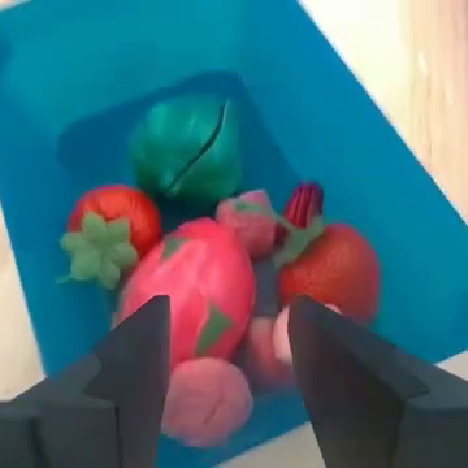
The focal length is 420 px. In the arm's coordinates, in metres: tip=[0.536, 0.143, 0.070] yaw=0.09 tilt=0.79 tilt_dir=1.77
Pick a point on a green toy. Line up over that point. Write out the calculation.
Green toy: at (186, 135)
Spot straight below the gripper: (238, 330)
Error right in the picture ≈ -0.018 m
Error up in the picture ≈ 0.079 m
Picture right, in the arm's axes = (cos(yaw), sin(yaw)) = (cos(0.09), sin(0.09)) = (0.996, 0.090)
Picture up, in the arm's axes = (-sin(yaw), cos(yaw)) = (-0.090, 0.996)
Move = error right × picture right + error up × picture up = -0.018 × (0.996, 0.090) + 0.079 × (-0.090, 0.996) = (-0.025, 0.077) m
Goal = tip + move = (0.536, 0.143) + (-0.025, 0.077) = (0.511, 0.220) m
Length of the move = √((-0.025)² + 0.077²) = 0.081 m
Lined up already (within 0.02 m)? 0.081 ≥ 0.02, so no
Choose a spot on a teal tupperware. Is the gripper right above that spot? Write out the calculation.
Teal tupperware: at (76, 63)
Spot straight below the gripper: (238, 330)
Error right in the picture ≈ -0.073 m
Error up in the picture ≈ 0.130 m
Picture right, in the arm's axes = (cos(yaw), sin(yaw)) = (cos(0.09), sin(0.09)) = (0.996, 0.090)
Picture up, in the arm's axes = (-sin(yaw), cos(yaw)) = (-0.090, 0.996)
Move = error right × picture right + error up × picture up = -0.073 × (0.996, 0.090) + 0.130 × (-0.090, 0.996) = (-0.084, 0.123) m
Goal = tip + move = (0.536, 0.143) + (-0.084, 0.123) = (0.452, 0.266) m
Length of the move = √((-0.084)² + 0.123²) = 0.149 m
Lined up (within 0.02 m)? 0.149 ≥ 0.02, so no
